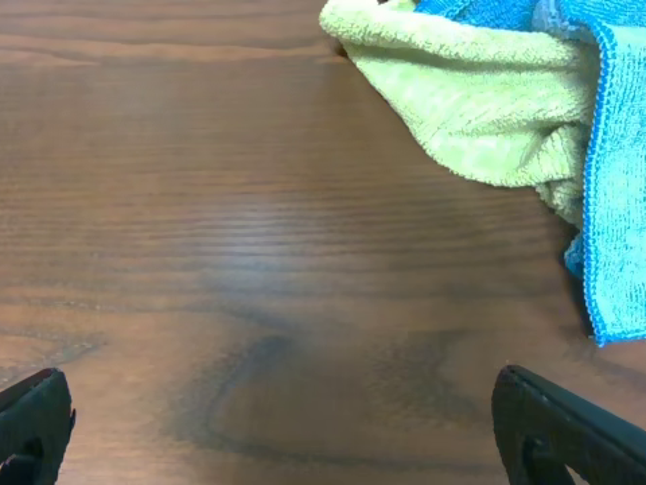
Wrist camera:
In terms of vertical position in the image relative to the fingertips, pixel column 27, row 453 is further down.
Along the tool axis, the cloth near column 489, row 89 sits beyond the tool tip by 0.15 meters.
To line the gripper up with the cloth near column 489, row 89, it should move 0.10 meters right and 0.05 meters up.
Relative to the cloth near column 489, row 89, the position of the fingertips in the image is lower.
